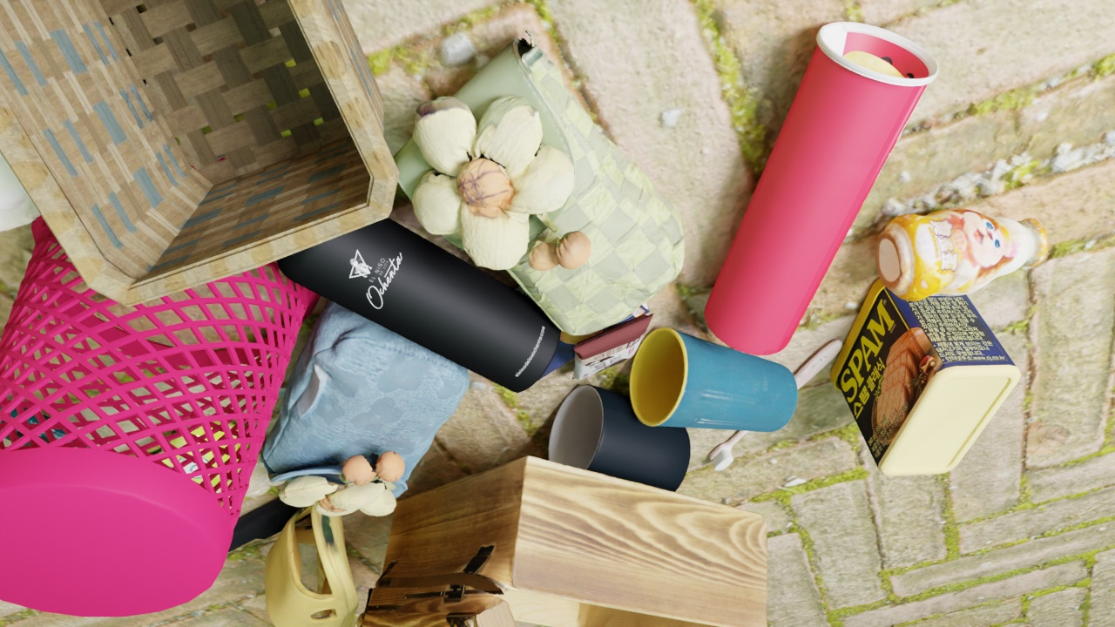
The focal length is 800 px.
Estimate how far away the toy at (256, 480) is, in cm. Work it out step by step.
Edge pixels: (164, 459), (270, 489)
Real size across the view ≈ 9.3 cm
Size in pixels = √((270 − 164)² + (489 − 459)²) = 110 px
Depth = focal length × real size / size in pixels = 800 × 9.3 / 110 = 67.6 cm
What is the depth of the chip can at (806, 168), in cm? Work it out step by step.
Edge pixels: (891, 31), (720, 340)
Real size across the view ≈ 23.2 cm
Size in pixels = √((891 − 720)² + (340 − 31)²) = 353 px
Depth = focal length × real size / size in pixels = 800 × 23.2 / 353 = 52.6 cm
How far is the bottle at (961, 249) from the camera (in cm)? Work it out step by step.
Edge pixels: (875, 260), (1047, 238)
Real size across the view ≈ 12.4 cm
Size in pixels = √((1047 − 875)² + (260 − 238)²) = 173 px
Depth = focal length × real size / size in pixels = 800 × 12.4 / 173 = 57.3 cm
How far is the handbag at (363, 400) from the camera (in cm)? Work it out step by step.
Edge pixels: (372, 321), (287, 490)
Real size across the view ≈ 13.8 cm
Size in pixels = √((372 − 287)² + (490 − 321)²) = 189 px
Depth = focal length × real size / size in pixels = 800 × 13.8 / 189 = 58.4 cm
